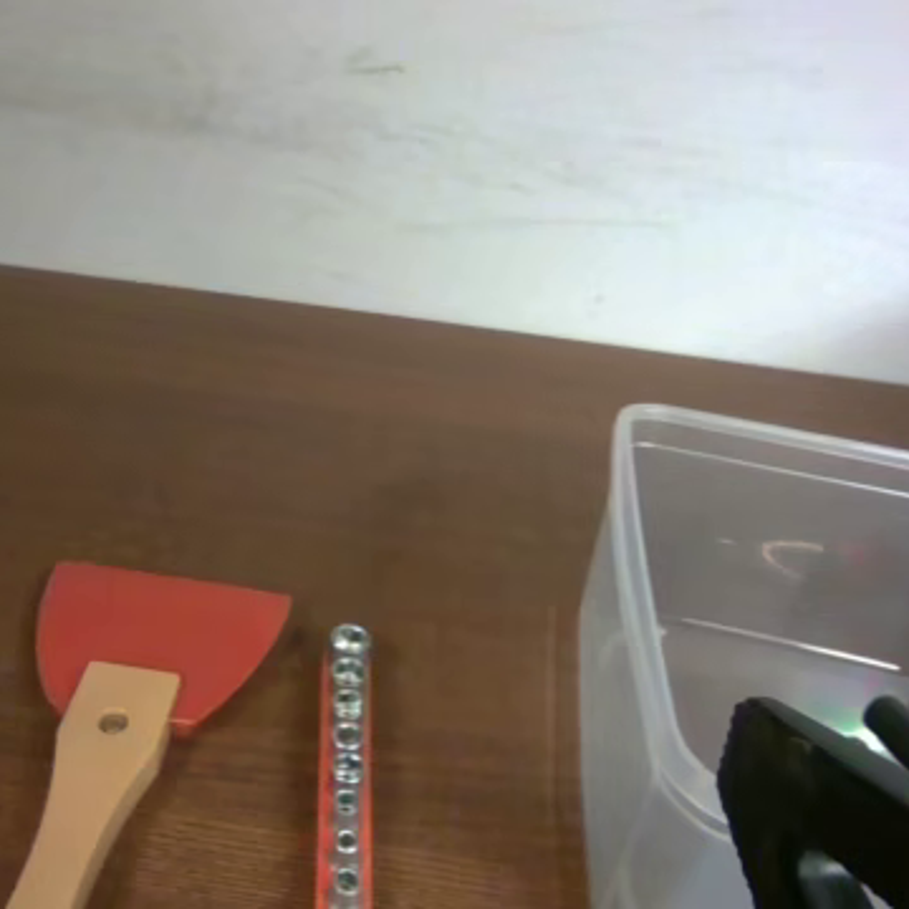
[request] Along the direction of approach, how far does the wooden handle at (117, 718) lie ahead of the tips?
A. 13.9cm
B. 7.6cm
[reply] A.
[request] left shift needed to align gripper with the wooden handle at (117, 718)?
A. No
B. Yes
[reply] B.
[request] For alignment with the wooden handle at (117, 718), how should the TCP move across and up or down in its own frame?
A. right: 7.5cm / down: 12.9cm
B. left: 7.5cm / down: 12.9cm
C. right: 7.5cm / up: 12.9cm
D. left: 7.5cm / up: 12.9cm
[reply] B.
